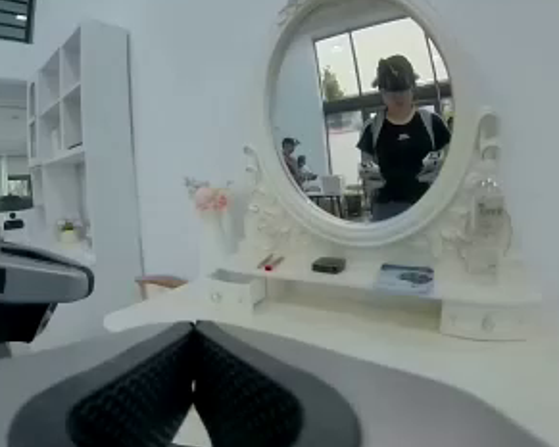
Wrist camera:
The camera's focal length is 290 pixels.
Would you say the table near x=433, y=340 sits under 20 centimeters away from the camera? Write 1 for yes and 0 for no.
0
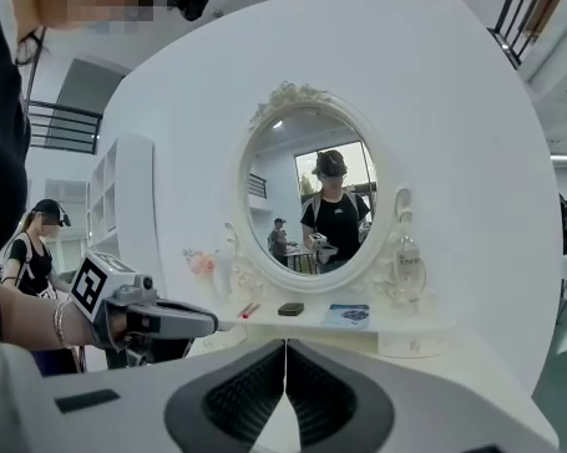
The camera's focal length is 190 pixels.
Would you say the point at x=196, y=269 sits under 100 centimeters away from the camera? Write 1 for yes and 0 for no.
1
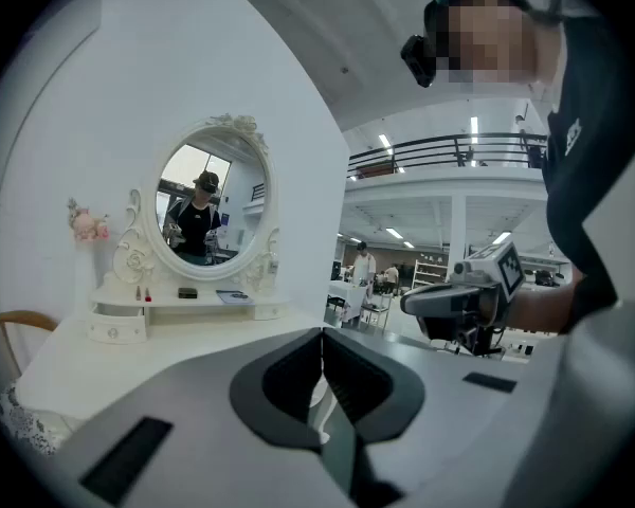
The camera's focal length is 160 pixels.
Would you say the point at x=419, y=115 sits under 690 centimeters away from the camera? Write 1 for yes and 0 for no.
1
